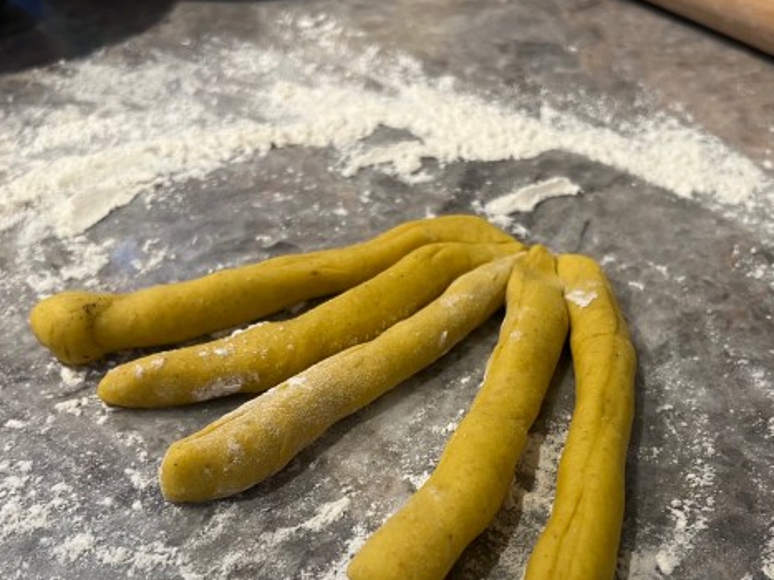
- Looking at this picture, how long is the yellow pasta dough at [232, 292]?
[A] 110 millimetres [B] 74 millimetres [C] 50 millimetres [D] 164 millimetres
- [A]
